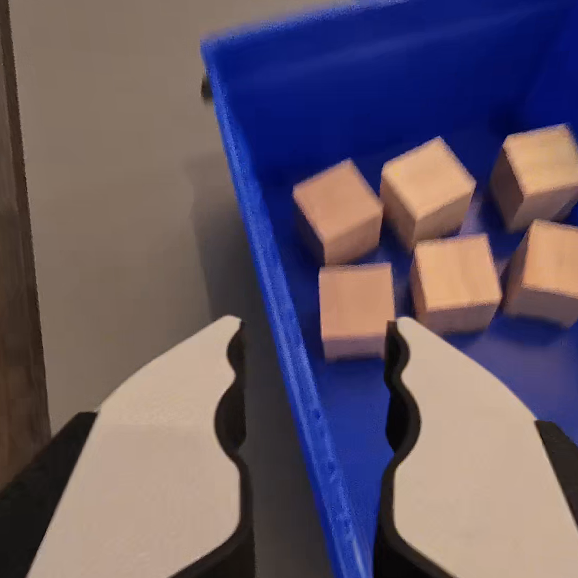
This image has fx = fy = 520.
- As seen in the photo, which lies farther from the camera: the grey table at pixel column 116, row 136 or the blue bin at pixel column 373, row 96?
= grey table
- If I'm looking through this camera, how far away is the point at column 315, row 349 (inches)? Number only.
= 12.1
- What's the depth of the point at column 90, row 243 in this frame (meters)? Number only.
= 0.360
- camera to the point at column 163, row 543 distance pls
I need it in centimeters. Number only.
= 6.7
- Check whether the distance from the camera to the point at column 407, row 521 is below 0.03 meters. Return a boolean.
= false
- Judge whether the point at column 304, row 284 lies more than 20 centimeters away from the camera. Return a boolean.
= true
